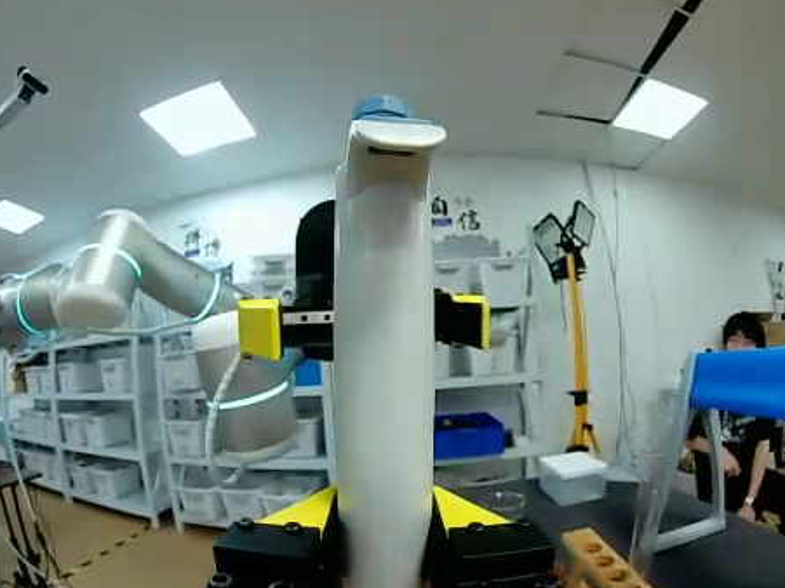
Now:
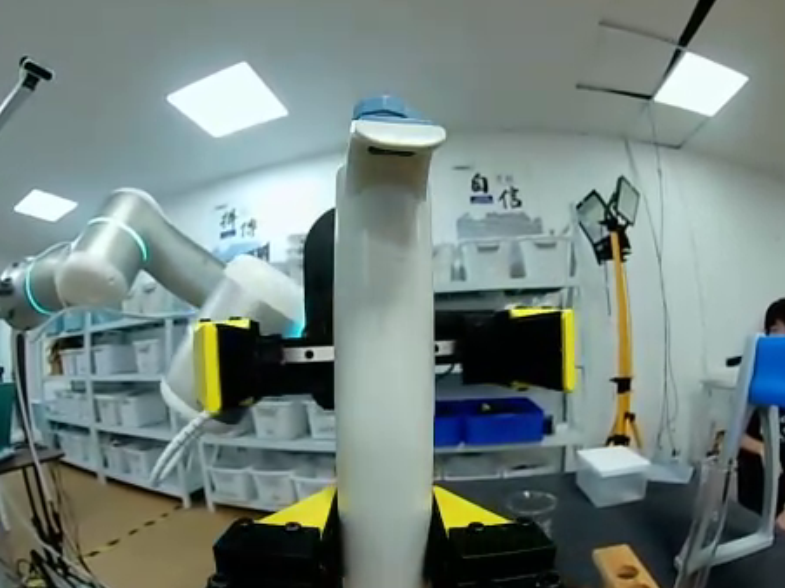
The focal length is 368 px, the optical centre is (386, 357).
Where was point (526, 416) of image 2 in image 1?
[487, 430]
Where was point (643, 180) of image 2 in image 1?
[599, 201]
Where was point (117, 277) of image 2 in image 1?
[118, 301]
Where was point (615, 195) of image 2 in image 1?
[571, 218]
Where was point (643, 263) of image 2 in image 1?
[598, 282]
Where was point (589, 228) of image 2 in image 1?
[545, 249]
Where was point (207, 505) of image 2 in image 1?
[176, 525]
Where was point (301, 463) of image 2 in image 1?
[269, 482]
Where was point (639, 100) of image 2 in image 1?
[598, 124]
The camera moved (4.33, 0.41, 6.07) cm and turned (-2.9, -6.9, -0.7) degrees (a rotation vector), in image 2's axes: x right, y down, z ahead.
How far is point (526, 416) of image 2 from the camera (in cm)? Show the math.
Same point in image 1: (487, 430)
Lens distortion: too large to triangulate
Estimated depth ≈ 171.3 cm
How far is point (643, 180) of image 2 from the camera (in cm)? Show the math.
Same point in image 1: (599, 201)
Lens distortion: too large to triangulate
Estimated depth ≈ 207.0 cm
